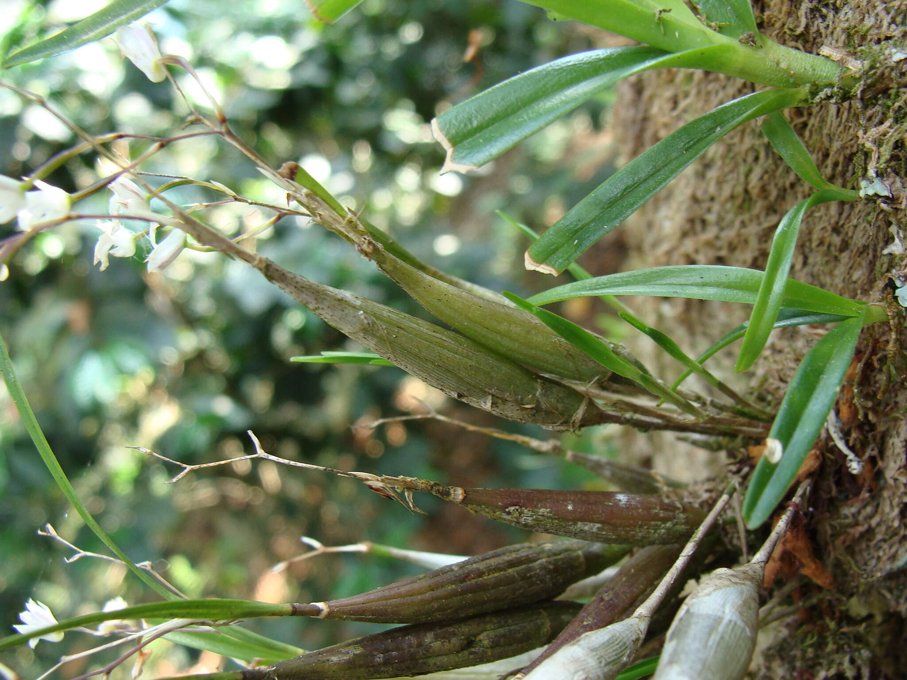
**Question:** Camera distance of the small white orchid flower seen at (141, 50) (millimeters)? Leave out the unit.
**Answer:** 139

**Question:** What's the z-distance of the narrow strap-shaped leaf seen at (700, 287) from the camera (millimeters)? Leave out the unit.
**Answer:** 154

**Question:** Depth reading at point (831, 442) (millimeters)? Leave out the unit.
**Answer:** 171

